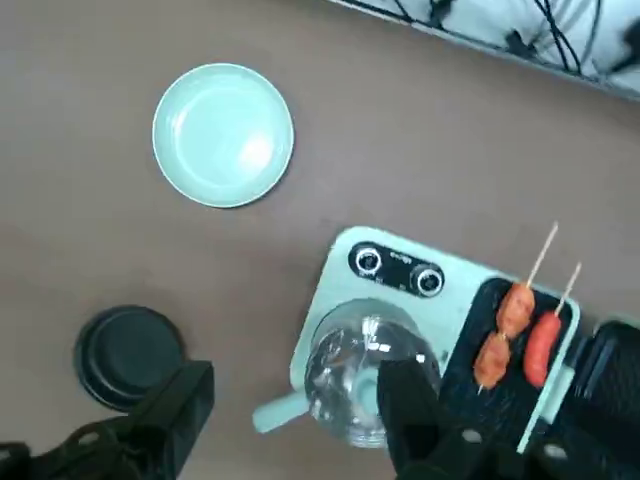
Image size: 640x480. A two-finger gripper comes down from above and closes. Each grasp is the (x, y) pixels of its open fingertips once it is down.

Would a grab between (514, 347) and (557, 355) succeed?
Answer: Yes

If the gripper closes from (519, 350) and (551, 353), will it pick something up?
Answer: Yes

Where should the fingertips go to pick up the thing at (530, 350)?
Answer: [[519, 343], [555, 349]]

